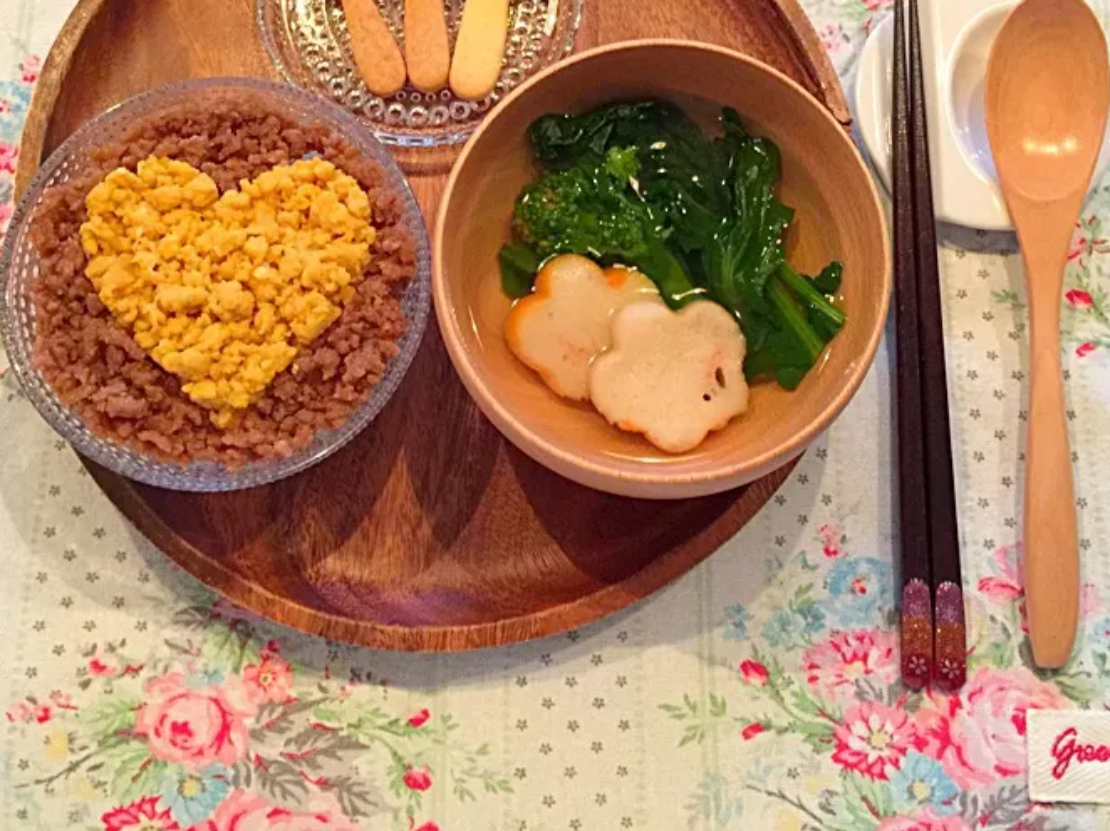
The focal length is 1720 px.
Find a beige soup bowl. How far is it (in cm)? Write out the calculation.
Pixel: (812, 245)
Edge pixels: (463, 376), (859, 158)
Size in the image = sqrt((859 - 463)^2 + (376 - 158)^2) = 452 px
Actual size ≈ 13.2 cm
Depth = focal length * actual size / size in the image = 1720 * 13.2 / 452 = 50.2 cm
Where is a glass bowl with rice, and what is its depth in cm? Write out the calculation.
Pixel: (136, 325)
Edge pixels: (15, 372), (414, 198)
Size in the image = sqrt((414 - 15)^2 + (372 - 198)^2) = 435 px
Actual size ≈ 12.7 cm
Depth = focal length * actual size / size in the image = 1720 * 12.7 / 435 = 50.2 cm
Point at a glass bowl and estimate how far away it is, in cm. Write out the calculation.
Pixel: (84, 165)
Edge pixels: (44, 416), (366, 131)
Size in the image = sqrt((366 - 44)^2 + (416 - 131)^2) = 430 px
Actual size ≈ 12.9 cm
Depth = focal length * actual size / size in the image = 1720 * 12.9 / 430 = 51.6 cm
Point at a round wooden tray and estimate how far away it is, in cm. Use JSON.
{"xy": [433, 448], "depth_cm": 52.4}
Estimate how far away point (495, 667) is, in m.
0.531
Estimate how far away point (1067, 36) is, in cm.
54.6
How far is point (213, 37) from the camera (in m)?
0.554
